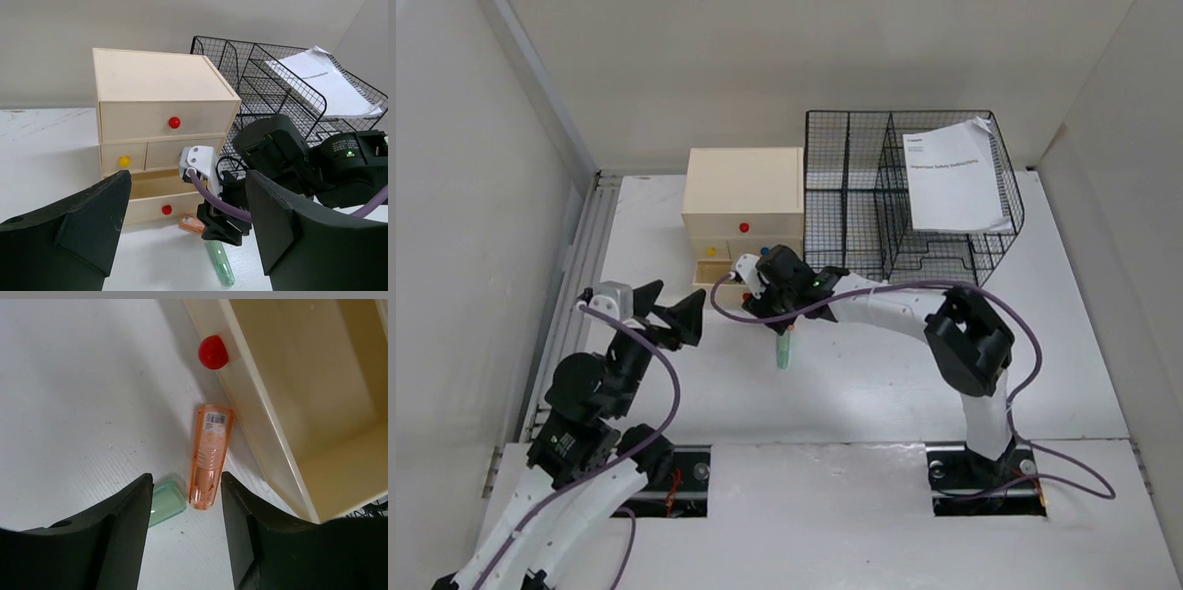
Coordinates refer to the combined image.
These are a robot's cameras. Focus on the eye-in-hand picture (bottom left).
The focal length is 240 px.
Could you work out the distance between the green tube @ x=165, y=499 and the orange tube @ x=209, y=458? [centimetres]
4.6 centimetres
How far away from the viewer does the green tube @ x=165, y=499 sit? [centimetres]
18.4 centimetres
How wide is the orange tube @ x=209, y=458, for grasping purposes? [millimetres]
25 millimetres
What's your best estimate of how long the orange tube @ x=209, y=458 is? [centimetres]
8.5 centimetres
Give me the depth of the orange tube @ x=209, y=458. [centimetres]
18.3 centimetres
